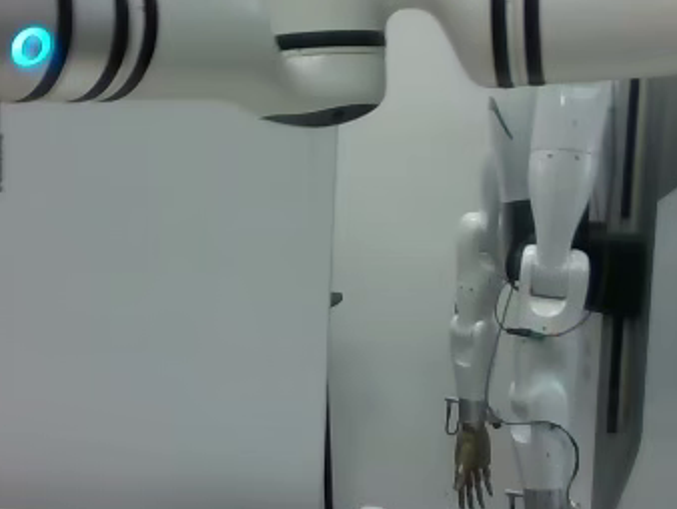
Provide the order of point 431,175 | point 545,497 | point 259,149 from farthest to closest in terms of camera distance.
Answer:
point 431,175, point 545,497, point 259,149

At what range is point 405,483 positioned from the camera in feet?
8.932

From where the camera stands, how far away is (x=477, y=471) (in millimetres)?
2502

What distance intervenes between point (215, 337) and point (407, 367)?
1877 mm

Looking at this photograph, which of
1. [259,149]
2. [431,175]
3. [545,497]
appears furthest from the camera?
[431,175]

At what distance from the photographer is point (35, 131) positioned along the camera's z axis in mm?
841

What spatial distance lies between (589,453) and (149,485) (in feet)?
4.629

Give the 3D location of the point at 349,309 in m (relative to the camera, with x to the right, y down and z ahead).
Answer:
(0.024, 0.122, 2.716)

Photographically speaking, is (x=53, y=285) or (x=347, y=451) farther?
(x=347, y=451)

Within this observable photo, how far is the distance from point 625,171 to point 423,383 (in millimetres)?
814

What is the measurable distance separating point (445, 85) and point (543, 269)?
30.64 inches

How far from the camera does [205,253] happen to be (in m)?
0.847

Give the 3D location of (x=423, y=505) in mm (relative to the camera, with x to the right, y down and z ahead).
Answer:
(185, 553, 2719)

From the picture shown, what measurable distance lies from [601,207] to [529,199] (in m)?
0.117

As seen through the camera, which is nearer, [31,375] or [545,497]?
[31,375]

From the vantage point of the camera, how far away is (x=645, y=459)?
2098mm

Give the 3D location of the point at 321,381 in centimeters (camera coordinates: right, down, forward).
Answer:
(-1.2, 8.9, 85.3)

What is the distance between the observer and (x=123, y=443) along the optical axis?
2.826ft

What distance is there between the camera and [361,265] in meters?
2.701

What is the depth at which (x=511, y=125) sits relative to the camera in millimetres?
2112

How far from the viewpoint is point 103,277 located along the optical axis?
0.850 m

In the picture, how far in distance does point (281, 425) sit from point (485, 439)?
166.9 cm

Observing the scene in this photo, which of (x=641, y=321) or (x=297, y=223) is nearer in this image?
(x=297, y=223)
